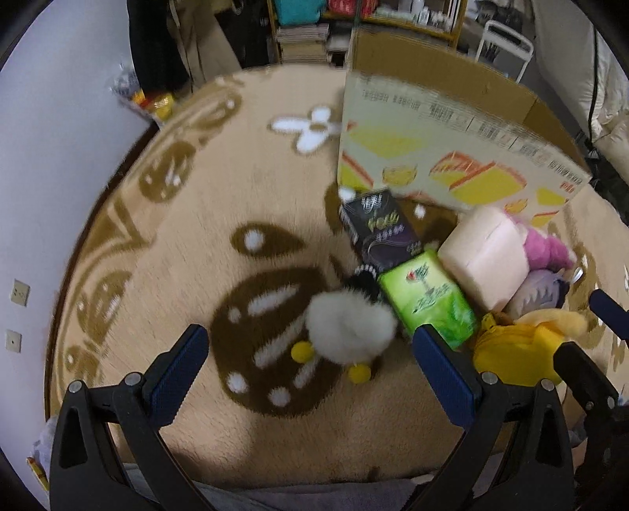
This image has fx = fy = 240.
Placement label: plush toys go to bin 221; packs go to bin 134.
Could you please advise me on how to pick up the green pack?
Grip it gently by its sides.
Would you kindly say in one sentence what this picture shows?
It shows robotic grippers over a patterned blanket holding plush toys, small packs and an open cardboard box.
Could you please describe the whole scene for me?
A tan and brown patterned blanket covers a bed or similar surface, with an open cardboard box, several soft toys and two small packs lying on it. Dark gripper jaws with blue pads reach in from the lower edge, and a cluttered shelf can be seen in the background.
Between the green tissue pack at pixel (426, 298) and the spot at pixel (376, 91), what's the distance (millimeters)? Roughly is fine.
138 millimetres.
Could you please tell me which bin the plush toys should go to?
Bin 221
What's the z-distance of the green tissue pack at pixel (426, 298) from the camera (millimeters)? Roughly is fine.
153 millimetres.
